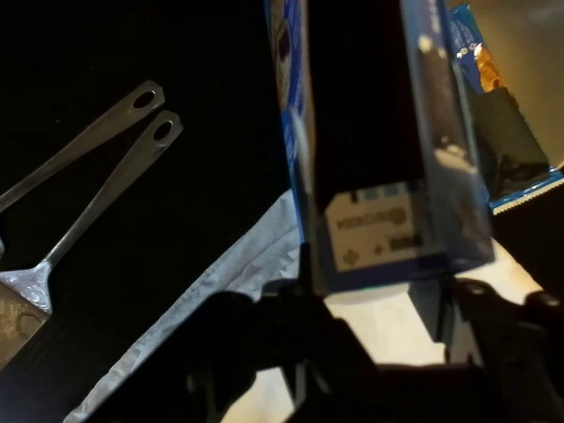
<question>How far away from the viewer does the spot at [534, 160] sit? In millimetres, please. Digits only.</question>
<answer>286</answer>
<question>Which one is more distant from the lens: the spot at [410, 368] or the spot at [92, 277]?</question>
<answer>spot at [92, 277]</answer>
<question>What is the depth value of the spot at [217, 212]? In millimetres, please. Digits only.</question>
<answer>330</answer>
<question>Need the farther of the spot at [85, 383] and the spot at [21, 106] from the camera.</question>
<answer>spot at [85, 383]</answer>
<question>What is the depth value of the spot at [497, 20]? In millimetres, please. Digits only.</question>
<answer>287</answer>
